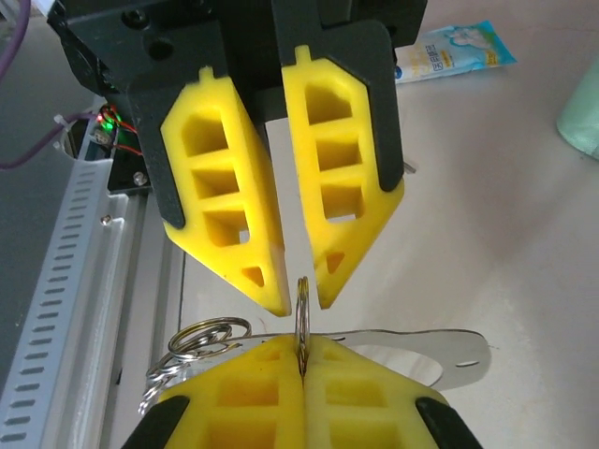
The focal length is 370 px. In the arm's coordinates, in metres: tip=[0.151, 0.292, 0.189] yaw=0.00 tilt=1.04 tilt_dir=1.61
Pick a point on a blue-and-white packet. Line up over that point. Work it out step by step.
Blue-and-white packet: pixel (450, 50)
Where the gripper would land: (318, 418)
Offset right in the image ≈ 0.155 m
Offset up in the image ≈ 0.364 m
Image right, in the arm's axes = (cos(yaw), sin(yaw)) = (cos(0.00), sin(0.00)) = (1.000, 0.000)
Image up, in the arm's axes = (-sin(yaw), cos(yaw)) = (0.000, 1.000)
Move = offset right × image right + offset up × image up = 0.155 × (1.000, 0.000) + 0.364 × (0.000, 1.000) = (0.155, 0.364) m
New position = tip + move = (0.151, 0.292) + (0.155, 0.364) = (0.306, 0.656) m
Length of the move = √(0.155² + 0.364²) = 0.396 m
Lined up already (within 0.02 m)? 0.396 ≥ 0.02, so no
